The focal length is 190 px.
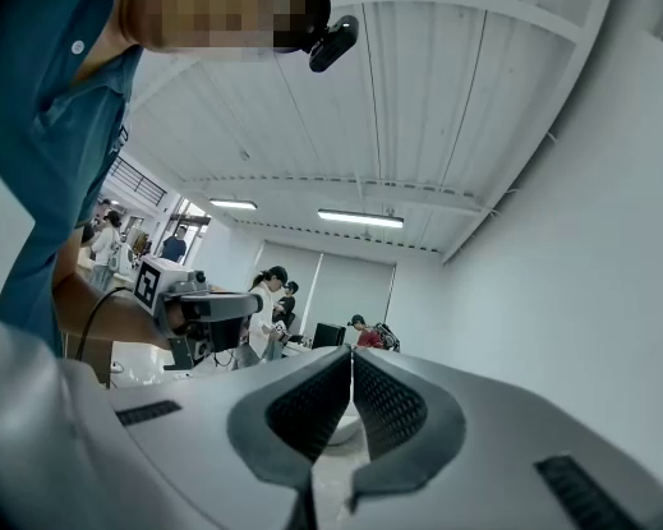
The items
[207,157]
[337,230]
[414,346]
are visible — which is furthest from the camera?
[337,230]

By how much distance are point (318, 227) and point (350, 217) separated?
5.643 ft

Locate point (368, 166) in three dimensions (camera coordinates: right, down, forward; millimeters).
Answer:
(380, -1061, 1907)

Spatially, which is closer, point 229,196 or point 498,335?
point 498,335

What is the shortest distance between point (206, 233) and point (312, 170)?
16.325ft

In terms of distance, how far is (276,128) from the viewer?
1698 mm

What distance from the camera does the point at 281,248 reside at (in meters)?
4.792

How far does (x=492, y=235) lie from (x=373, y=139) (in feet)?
5.383

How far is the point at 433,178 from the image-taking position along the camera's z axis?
68.49 inches

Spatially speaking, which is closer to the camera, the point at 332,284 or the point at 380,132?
the point at 380,132

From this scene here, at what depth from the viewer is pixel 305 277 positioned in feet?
14.422

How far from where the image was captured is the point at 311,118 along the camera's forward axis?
4.898ft

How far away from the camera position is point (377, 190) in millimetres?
2134

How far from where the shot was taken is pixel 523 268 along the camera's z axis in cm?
109.0

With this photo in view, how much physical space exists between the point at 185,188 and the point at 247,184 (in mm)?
1809

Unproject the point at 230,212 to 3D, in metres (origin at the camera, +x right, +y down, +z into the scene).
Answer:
(-2.564, -1.286, 4.598)

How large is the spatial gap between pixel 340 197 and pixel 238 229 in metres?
3.980

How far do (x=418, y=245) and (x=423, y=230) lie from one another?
0.674 m

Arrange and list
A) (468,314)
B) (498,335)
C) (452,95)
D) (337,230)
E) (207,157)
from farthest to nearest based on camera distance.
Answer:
1. (337,230)
2. (207,157)
3. (468,314)
4. (498,335)
5. (452,95)

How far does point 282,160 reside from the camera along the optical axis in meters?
2.188

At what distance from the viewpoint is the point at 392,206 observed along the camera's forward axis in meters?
2.484

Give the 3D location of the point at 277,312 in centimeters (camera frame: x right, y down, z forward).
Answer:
(-91.5, 79.9, 324.3)

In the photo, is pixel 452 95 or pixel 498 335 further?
pixel 498 335
